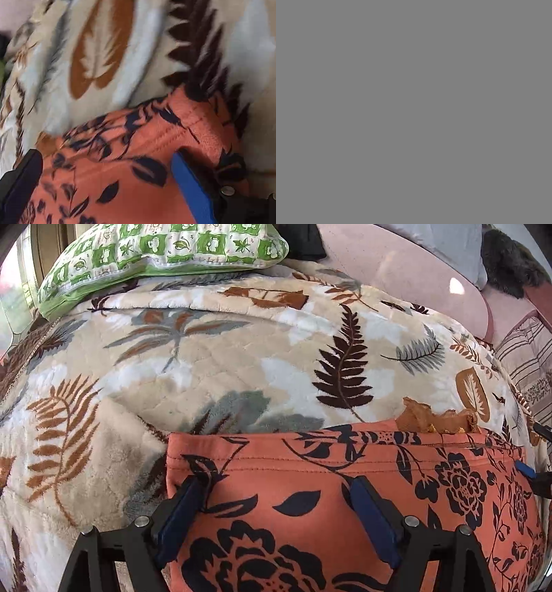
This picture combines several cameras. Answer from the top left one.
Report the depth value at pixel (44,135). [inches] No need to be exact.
Depth: 9 in.
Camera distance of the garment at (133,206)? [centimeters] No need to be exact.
Roughly 12 cm from the viewpoint.
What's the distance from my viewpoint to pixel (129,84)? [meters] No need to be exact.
0.17 m from the camera.
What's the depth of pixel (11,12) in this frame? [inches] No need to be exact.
Pixel (11,12) sits about 15 in away.
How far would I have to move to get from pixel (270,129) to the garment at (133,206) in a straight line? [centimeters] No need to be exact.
9 cm
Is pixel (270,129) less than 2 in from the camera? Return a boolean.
False
